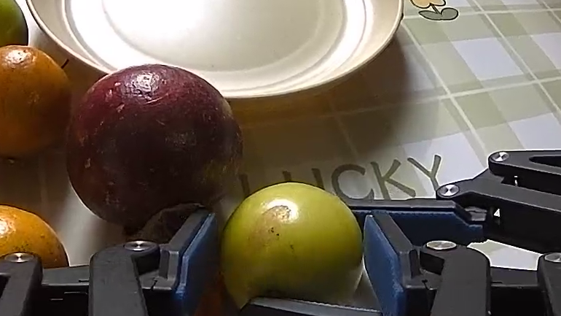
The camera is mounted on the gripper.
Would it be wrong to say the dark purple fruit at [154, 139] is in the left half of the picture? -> No
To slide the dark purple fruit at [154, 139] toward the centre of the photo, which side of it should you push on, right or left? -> Left
